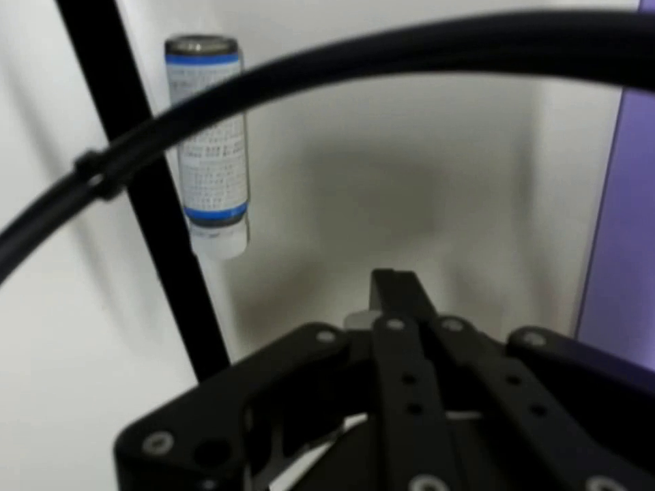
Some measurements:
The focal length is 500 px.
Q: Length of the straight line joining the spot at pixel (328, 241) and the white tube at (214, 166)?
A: ~6.9 cm
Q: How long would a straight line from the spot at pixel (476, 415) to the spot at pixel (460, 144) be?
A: ~14.1 cm
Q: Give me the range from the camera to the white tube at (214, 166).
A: ~17.5 cm
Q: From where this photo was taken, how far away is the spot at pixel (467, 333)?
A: ~12.6 cm
